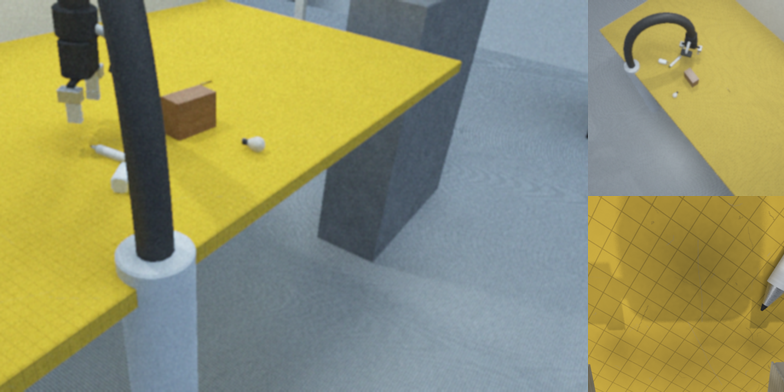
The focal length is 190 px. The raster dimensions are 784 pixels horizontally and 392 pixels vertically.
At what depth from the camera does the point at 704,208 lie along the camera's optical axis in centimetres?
10.7

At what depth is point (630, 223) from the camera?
0.365ft

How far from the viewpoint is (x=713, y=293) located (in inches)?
4.82

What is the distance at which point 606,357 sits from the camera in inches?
5.59

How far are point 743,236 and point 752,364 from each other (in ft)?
0.30

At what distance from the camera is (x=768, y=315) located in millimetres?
126

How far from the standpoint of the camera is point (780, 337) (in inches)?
5.14

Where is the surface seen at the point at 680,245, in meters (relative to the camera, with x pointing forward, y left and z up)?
(0.114, 0.003, 0.029)

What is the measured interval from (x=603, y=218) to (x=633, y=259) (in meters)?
0.03

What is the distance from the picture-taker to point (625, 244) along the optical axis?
0.379ft

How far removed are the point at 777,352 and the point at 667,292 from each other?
3.56 inches

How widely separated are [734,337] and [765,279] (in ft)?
0.15

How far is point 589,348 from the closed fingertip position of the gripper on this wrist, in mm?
84

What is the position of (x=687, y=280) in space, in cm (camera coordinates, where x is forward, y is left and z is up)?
(12.1, -0.1, 0.8)

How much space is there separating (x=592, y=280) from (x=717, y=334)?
3.49 inches

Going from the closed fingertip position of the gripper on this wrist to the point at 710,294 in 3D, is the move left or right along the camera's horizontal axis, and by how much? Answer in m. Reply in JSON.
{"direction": "right", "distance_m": 0.018}

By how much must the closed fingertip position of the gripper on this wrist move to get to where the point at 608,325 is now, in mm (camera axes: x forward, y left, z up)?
(45, 51, 19)

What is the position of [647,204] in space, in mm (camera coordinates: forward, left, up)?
(108, 22, 50)

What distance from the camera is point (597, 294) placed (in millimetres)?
127

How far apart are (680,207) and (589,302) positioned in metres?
0.08

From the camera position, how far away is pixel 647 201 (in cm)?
10.7
